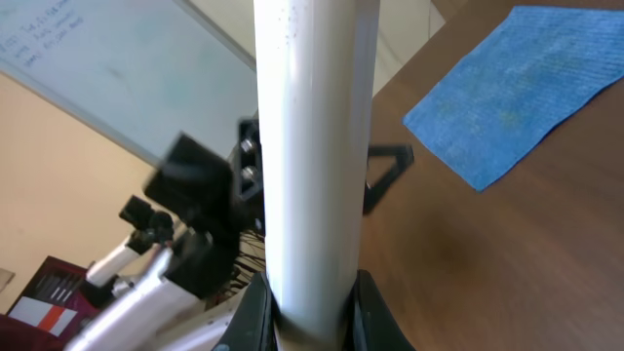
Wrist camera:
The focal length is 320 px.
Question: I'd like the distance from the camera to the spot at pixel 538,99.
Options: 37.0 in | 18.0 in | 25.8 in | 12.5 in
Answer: 18.0 in

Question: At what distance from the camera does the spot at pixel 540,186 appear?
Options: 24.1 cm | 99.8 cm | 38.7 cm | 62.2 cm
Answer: 38.7 cm

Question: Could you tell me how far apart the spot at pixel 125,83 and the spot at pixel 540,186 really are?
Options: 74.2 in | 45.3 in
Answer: 74.2 in

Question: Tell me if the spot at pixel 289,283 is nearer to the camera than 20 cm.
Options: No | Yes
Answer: Yes

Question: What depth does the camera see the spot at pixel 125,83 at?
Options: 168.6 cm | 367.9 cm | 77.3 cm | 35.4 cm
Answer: 168.6 cm

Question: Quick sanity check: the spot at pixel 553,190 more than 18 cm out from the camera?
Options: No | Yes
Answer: Yes

